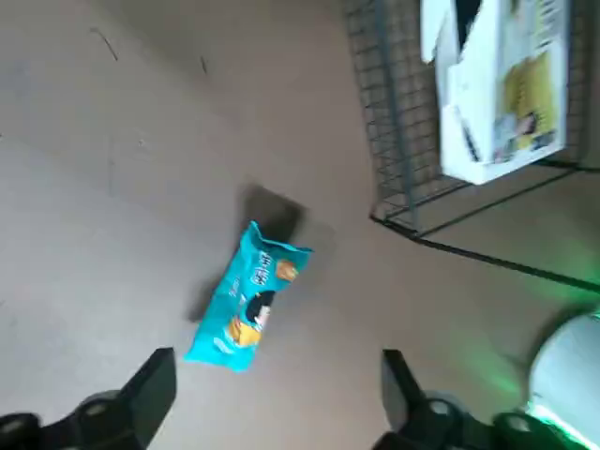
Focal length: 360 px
Judging by the picture, is the gripper right of the teal-blue chip packet or left of it?
Right
Which horizontal direction in the frame leads the teal-blue chip packet to the white box at (499, 52)?
Right
The teal-blue chip packet stays where it is. Does the white box at (499, 52) need to move up or down in the image to get there?
Down
